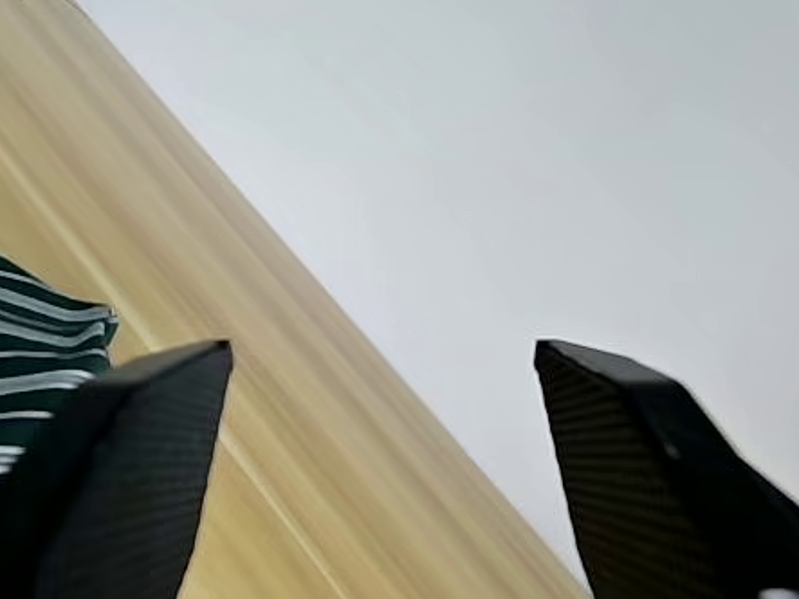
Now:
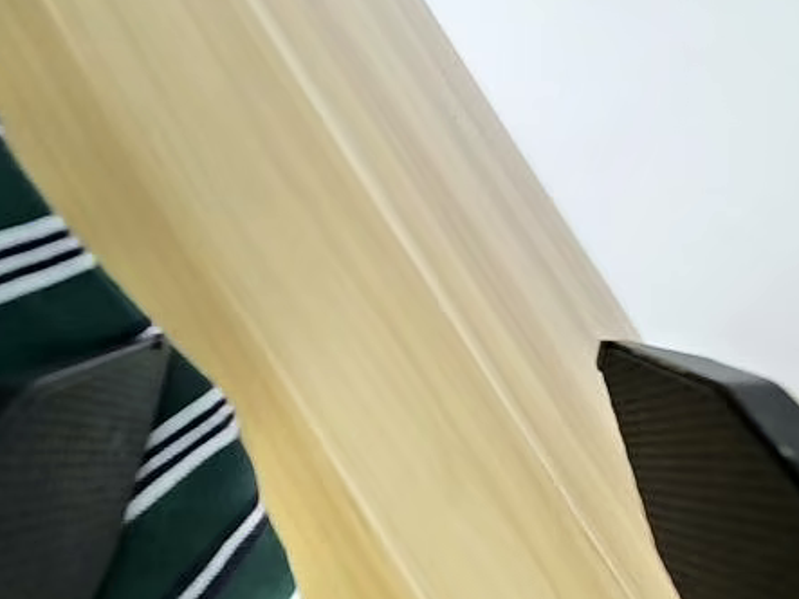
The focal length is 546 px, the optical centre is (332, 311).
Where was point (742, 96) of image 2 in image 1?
[483, 278]
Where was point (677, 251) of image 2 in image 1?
[473, 395]
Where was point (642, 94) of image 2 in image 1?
[418, 282]
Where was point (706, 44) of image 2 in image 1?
[450, 246]
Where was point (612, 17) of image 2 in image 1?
[385, 233]
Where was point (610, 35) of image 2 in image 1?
[387, 245]
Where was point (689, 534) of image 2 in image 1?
on the gripper
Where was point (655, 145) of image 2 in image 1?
[436, 317]
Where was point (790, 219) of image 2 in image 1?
hidden
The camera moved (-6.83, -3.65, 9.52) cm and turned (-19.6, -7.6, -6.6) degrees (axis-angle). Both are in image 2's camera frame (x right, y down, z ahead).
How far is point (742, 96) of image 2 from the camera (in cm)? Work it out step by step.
Same point in image 1: (483, 278)
Lens distortion: small
Corrected for the turn = (483, 278) rotated by (19.6, 7.6, 6.6) degrees = (596, 97)
Disparity in x = 596 - 742 = -146 px
Pixels from centre = 596 - 332 = 264 px
Depth = (focal length * move right - pixels from centre * move ahead) / disparity = (546 * (-6.83) - 264 * 9.52) / (-146) = (-3729.18 - 2513.28) / (-146) = -6242.46 / (-146) = 42.8 cm
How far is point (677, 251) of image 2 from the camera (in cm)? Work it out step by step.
Same point in image 1: (473, 395)
Lens distortion: small
Corrected for the turn = (473, 395) rotated by (19.6, 7.6, 6.6) degrees = (554, 227)
Disparity in x = 554 - 677 = -123 px
Pixels from centre = 554 - 332 = 222 px
Depth = (focal length * move right - pixels from centre * move ahead) / disparity = (546 * (-6.83) - 222 * 9.52) / (-123) = (-3729.18 - 2113.44) / (-123) = -5842.62 / (-123) = 47.5 cm
